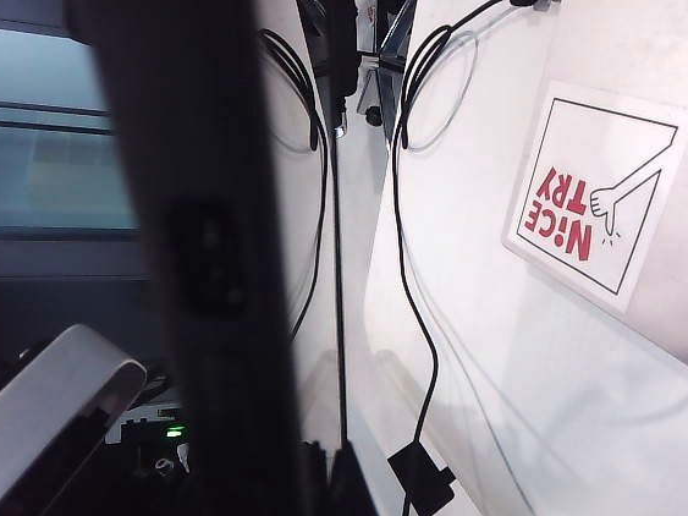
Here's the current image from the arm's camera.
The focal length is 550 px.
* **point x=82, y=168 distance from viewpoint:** 3.565 meters
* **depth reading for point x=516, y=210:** 0.316 meters
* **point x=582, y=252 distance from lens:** 0.270 meters
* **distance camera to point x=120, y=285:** 3.350 meters
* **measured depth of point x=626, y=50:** 0.243 meters
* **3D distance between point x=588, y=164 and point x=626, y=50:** 0.052 meters
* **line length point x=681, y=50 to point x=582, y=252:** 0.097 meters
